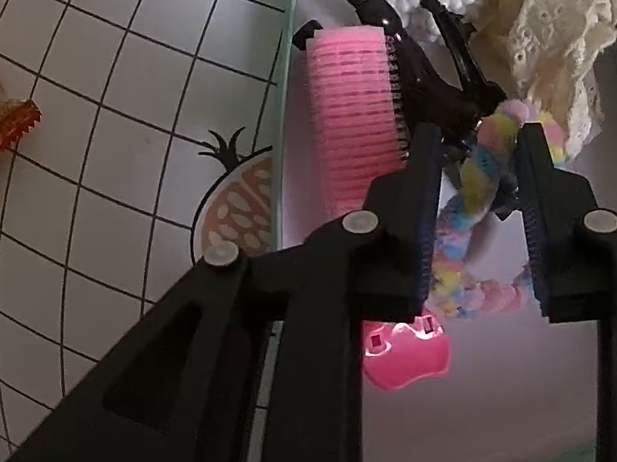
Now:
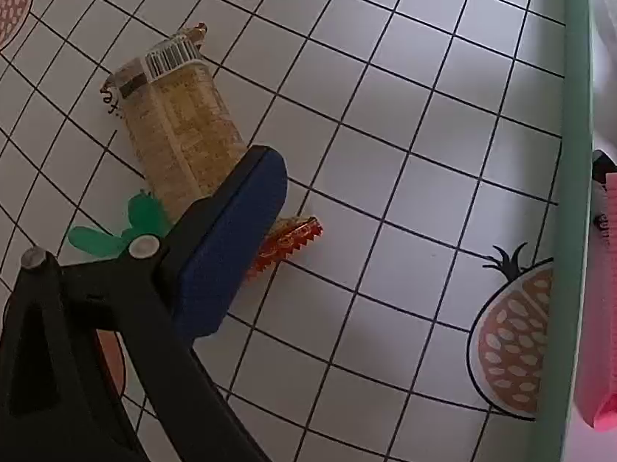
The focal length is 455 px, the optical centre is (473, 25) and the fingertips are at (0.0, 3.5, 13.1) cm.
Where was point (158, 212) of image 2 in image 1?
out of view
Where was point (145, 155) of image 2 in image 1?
out of view
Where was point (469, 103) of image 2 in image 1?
out of view
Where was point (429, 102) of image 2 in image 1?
out of view
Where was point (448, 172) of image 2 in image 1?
[164, 50]
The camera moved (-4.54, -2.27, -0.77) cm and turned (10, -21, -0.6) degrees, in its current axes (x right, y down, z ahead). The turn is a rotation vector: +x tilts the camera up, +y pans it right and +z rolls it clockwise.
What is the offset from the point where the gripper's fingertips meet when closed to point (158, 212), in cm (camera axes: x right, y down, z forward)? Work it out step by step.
Same point in image 1: out of view, so can't triangulate
Depth ≈ 12.3 cm
Right of the camera ≈ -11.2 cm
Down from the camera ≈ 6.7 cm
Offset = (right, down, depth) - fingertips = (-11.2, 6.7, 12.3) - (0.0, 3.5, 13.1) = (-11.2, 3.2, -0.8) cm
Between the fingers? no
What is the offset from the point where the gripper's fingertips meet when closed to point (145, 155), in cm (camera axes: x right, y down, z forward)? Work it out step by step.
Same point in image 1: out of view, so can't triangulate
Depth ≈ 12.2 cm
Right of the camera ≈ -11.3 cm
Down from the camera ≈ 4.5 cm
Offset = (right, down, depth) - fingertips = (-11.3, 4.5, 12.2) - (0.0, 3.5, 13.1) = (-11.3, 1.0, -0.9) cm
Between the fingers? no
